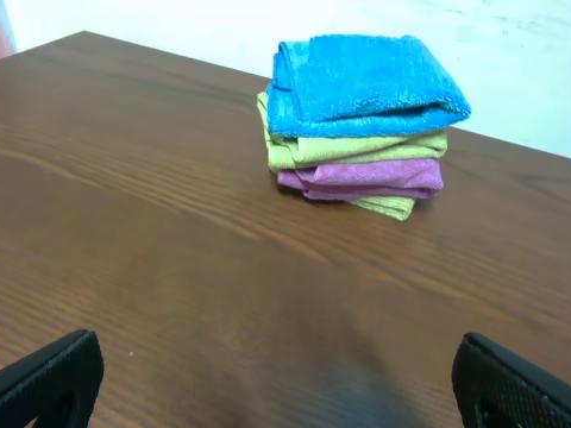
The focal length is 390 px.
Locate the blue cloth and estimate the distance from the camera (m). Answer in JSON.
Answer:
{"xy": [368, 81], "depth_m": 0.329}

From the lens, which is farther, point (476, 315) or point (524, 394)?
point (476, 315)

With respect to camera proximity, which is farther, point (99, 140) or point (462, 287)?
point (99, 140)

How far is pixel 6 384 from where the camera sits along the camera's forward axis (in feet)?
0.21

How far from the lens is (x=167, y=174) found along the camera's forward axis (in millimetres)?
390

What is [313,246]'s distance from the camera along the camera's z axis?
342 millimetres

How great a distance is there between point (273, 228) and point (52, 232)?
184 mm

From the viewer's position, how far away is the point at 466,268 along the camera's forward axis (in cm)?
35.2

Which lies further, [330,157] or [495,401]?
[330,157]

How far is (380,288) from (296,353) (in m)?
0.10

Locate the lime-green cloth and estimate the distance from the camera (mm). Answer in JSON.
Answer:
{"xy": [359, 150], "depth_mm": 329}

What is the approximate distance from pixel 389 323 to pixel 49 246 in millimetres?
270

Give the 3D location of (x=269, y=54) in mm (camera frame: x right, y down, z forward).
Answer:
(-27, -262, 632)

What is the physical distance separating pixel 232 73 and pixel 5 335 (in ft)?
1.61

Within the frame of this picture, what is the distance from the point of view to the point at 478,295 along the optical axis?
12.94 inches

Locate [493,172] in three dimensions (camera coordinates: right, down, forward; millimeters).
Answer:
(262, -52, 494)

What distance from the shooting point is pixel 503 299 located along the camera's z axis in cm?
33.0

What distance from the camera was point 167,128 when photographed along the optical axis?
18.00 inches

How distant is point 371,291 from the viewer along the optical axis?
0.31 m
